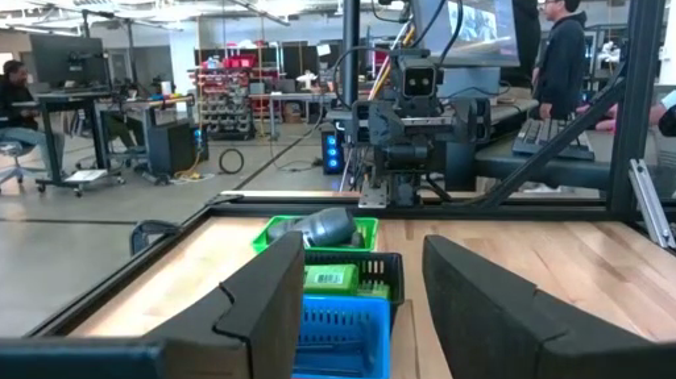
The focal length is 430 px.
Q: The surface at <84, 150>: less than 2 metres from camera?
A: no
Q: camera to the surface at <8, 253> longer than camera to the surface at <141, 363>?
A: yes
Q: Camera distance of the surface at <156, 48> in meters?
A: The estimated depth of the surface at <156, 48> from the camera is 4.86 metres.
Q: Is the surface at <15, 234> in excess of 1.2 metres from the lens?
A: yes
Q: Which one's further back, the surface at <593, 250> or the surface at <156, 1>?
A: In this photo, of the surface at <593, 250> and the surface at <156, 1>, the more distant one is the surface at <156, 1>.
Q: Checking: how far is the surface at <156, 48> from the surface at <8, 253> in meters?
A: Measured point to point, the surface at <156, 48> and the surface at <8, 253> are 3.15 metres apart.
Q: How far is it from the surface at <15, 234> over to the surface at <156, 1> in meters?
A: distance from the surface at <15, 234> to the surface at <156, 1> is roughly 3.21 metres
